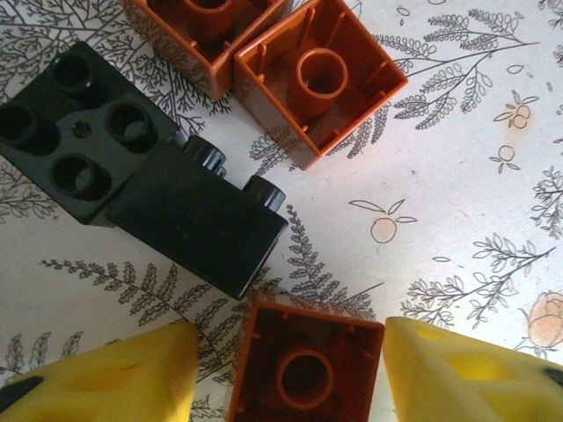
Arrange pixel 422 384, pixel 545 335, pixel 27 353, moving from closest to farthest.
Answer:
pixel 422 384 → pixel 27 353 → pixel 545 335

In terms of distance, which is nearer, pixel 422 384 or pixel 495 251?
pixel 422 384

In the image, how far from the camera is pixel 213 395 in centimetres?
9.5

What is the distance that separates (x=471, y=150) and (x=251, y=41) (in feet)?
0.261

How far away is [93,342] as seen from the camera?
91 millimetres

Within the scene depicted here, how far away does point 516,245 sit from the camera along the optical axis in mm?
113

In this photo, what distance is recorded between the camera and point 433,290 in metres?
0.107

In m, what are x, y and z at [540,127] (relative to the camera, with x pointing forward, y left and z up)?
(0.118, -0.089, 0.029)

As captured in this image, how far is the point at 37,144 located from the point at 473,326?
129mm

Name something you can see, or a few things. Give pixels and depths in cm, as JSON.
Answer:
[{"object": "orange-red lego", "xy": [306, 374], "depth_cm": 9.2}]

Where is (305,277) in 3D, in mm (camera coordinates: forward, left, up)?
(101, -6, -19)

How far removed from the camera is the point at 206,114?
101 mm

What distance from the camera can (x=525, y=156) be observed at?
11.6 cm

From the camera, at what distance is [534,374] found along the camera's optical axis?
6.1 centimetres

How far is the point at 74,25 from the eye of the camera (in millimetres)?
97

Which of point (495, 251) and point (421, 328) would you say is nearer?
point (421, 328)

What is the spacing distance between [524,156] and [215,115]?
0.342 ft

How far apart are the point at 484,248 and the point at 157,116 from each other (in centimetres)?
10.6
